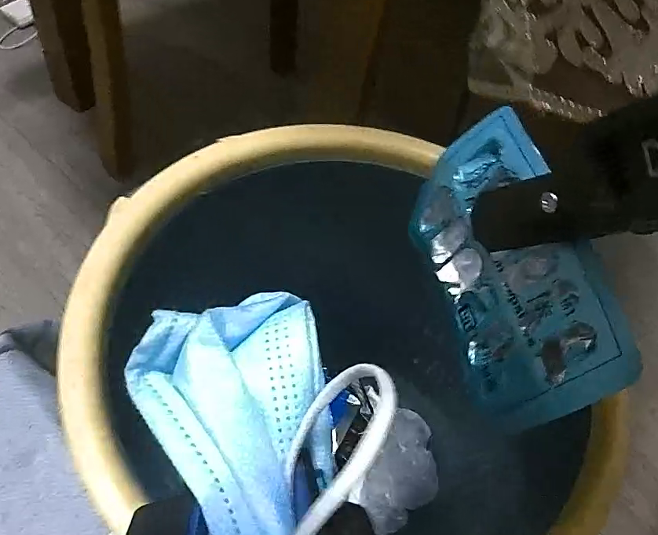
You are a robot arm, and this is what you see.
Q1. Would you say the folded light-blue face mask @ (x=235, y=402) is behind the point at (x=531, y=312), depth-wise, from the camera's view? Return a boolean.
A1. false

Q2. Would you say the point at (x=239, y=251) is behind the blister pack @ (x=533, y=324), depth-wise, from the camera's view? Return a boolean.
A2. true

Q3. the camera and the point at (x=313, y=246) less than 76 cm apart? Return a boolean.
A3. true

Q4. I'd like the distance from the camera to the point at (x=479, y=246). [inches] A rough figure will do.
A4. 6

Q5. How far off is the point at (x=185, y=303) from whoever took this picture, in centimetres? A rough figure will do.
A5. 27

